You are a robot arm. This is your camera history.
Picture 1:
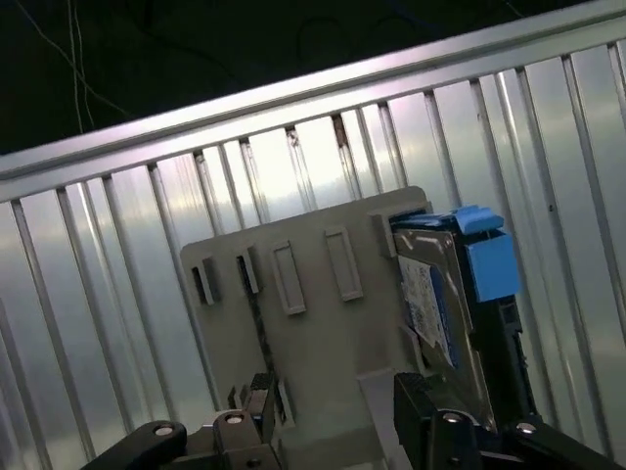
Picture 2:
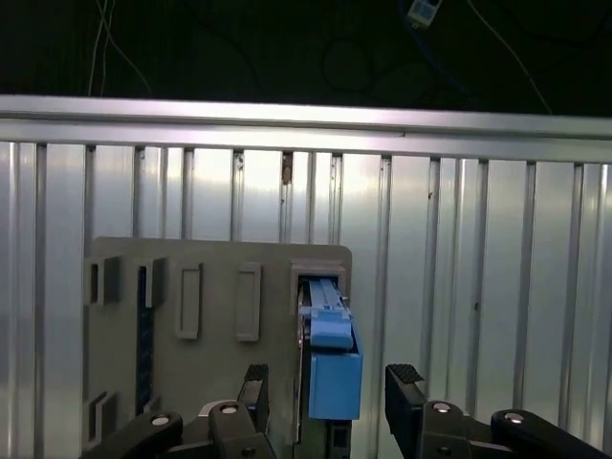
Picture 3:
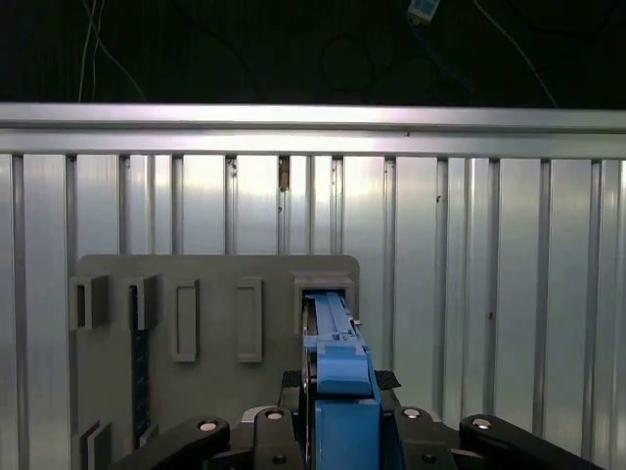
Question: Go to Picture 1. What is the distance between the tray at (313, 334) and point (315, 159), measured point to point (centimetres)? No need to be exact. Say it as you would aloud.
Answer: Fourteen centimetres

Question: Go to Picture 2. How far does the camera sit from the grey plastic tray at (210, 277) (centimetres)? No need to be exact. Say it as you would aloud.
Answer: Thirty centimetres

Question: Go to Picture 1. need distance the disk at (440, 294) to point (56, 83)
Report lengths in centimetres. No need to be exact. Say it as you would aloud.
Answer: One hundred thirty-four centimetres

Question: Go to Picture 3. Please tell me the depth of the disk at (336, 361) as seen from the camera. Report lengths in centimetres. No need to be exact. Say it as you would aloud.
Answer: Thirteen centimetres

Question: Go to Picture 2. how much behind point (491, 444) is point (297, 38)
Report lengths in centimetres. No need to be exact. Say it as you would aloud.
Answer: One hundred centimetres

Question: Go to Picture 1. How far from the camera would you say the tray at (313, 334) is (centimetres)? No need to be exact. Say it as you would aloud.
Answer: Thirty-two centimetres

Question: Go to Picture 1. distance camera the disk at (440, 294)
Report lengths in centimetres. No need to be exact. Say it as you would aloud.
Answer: Twenty-one centimetres

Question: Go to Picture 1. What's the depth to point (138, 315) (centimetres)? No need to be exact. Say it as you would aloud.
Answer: Thirty-three centimetres

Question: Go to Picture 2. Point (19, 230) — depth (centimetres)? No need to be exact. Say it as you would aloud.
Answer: Thirty-one centimetres

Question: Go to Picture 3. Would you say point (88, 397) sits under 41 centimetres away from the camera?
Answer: Yes

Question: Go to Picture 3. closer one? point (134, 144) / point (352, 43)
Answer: Point (134, 144)

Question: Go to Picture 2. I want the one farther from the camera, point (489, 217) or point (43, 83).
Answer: Point (43, 83)

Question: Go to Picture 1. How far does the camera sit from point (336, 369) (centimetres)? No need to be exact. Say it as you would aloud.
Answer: Thirty-two centimetres

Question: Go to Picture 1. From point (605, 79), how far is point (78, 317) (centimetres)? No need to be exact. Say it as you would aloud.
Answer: Forty-nine centimetres

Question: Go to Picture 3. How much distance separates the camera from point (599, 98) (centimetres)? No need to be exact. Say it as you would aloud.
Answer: One hundred eleven centimetres

